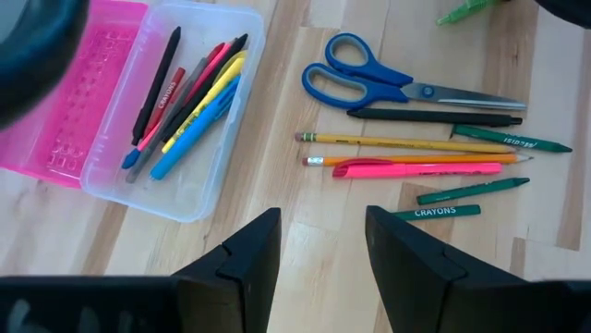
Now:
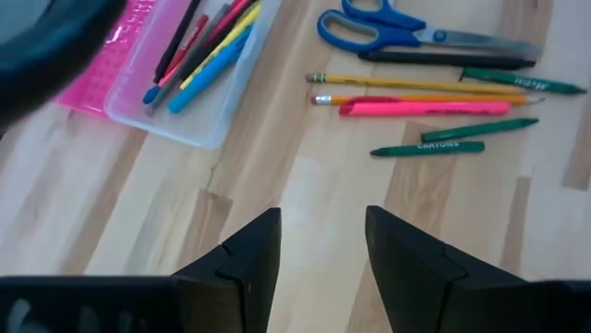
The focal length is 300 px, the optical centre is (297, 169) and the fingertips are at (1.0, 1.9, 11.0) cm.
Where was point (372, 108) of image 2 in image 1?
[366, 170]
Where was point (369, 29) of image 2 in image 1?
[356, 84]
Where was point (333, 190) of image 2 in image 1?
[333, 258]
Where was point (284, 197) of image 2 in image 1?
[282, 263]
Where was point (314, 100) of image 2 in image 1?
[305, 161]
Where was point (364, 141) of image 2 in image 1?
[360, 204]
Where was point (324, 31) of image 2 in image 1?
[310, 86]
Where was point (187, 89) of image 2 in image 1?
[170, 152]
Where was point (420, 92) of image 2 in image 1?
[412, 152]
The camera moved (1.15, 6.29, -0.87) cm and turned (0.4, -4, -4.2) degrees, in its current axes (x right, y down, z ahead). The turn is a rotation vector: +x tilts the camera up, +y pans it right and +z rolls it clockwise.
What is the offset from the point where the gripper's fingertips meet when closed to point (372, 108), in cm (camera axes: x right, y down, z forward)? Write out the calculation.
Same point in image 1: (366, 170)
Lens distortion: small
With the camera's turn undone = (366, 170) rotated by (-0.4, 4, 4.2) degrees = (388, 178)
Shift in y = 178 − 108 = 70 px
Pixels from centre = 178 − 169 = 9 px
Depth = (focal length × move down − pixels from centre × move ahead) ÷ shift = (300 × 6.29 − 9 × (-0.87)) ÷ 70 = (1887 − (-7.83)) ÷ 70 = 1894.83 ÷ 70 = 27.1 cm
Right of the camera = (x − centre x) × depth ÷ focal length = (372 − 297) × 27.1 ÷ 300 = 6.8 cm
Down from the camera = (y − centre y) × depth ÷ focal length = (108 − 169) × 27.1 ÷ 300 = -5.5 cm
From the fingertips = (right, down, depth) − fingertips = (6.8, -5.5, 27.1) − (1.0, 1.9, 11.0) = (5.8, -7.4, 16.1) cm
Would closing now pinch that exact spot? no
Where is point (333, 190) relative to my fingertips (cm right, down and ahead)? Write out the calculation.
Same point in image 1: (333, 258)
Lens distortion: small
With the camera's turn undone = (333, 258) rotated by (-0.4, 4, 4.2) degrees = (348, 264)
Shift in y = 264 − 190 = 74 px
Pixels from centre = 264 − 169 = 95 px
Depth = (focal length × move down − pixels from centre × move ahead) ÷ shift = (300 × 6.29 − 95 × (-0.87)) ÷ 74 = (1887 − (-82.65)) ÷ 74 = 1969.65 ÷ 74 = 26.6 cm
Right of the camera = (x − centre x) × depth ÷ focal length = (333 − 297) × 26.6 ÷ 300 = 3.2 cm
Down from the camera = (y − centre y) × depth ÷ focal length = (190 − 169) × 26.6 ÷ 300 = 1.9 cm
From the fingertips = (right, down, depth) − fingertips = (3.2, 1.9, 26.6) − (1.0, 1.9, 11.0) = (2.2, 0.0, 15.6) cm
Would closing now pinch that exact spot? no
